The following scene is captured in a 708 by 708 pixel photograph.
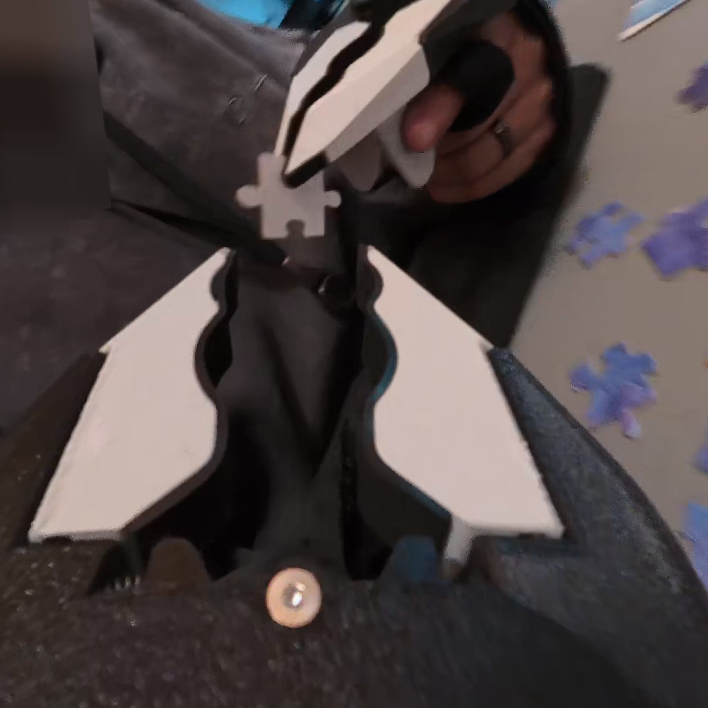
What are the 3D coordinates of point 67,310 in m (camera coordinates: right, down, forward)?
(-0.189, -0.029, 0.284)

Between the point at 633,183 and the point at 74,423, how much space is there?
0.269 meters

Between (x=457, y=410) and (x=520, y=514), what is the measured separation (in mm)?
19

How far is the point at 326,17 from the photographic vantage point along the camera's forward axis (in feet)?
10.520

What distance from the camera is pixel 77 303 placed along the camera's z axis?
0.940 feet

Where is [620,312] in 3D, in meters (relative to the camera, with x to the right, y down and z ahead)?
(0.114, -0.020, 0.217)

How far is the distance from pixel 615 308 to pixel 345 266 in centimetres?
17.9

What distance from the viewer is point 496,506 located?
0.231 ft

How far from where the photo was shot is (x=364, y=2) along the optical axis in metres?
0.195

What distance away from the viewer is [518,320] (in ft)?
0.874

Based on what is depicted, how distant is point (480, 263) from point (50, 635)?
275 mm

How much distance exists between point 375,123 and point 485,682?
0.153 meters

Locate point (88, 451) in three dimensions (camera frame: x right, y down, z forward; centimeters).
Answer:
(-4.2, 1.5, 7.1)

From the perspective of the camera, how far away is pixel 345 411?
12.79 inches

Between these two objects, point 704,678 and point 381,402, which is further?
point 381,402

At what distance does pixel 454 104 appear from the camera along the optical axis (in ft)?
0.584

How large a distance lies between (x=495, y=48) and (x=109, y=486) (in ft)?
0.635

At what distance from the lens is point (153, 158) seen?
0.302 metres

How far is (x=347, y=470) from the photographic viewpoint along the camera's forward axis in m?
0.292
